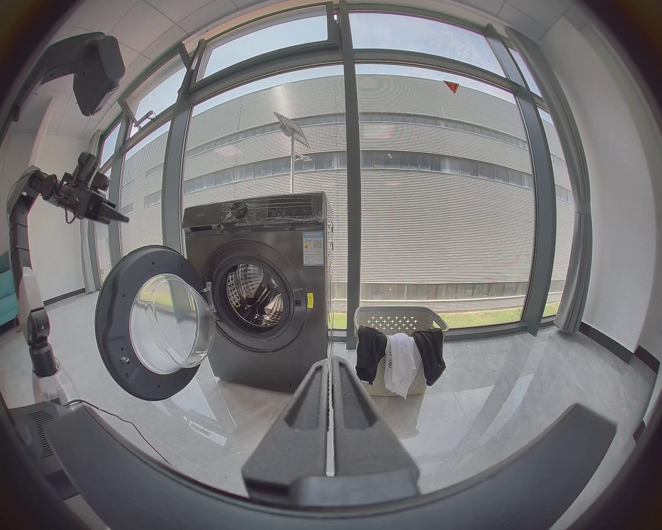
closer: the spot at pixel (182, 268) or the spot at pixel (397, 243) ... the spot at pixel (182, 268)
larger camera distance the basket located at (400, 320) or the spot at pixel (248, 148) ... the spot at pixel (248, 148)
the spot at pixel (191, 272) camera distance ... 549mm
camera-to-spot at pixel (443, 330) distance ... 586mm
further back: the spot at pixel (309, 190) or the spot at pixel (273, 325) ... the spot at pixel (309, 190)
